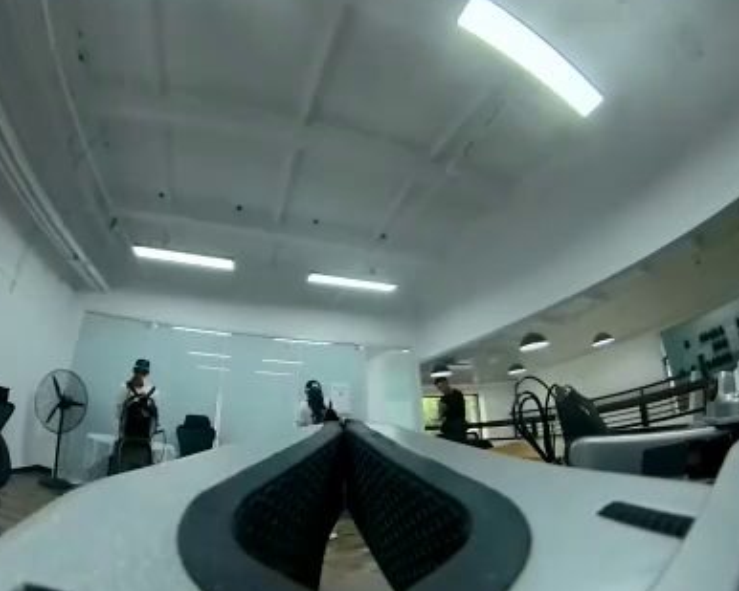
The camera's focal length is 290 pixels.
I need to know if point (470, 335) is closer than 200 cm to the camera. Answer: no
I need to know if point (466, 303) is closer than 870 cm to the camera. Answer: yes
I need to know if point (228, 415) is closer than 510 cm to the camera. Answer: yes
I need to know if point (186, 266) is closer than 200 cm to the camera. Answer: no
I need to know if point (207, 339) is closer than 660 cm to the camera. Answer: yes
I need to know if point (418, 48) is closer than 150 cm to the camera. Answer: no
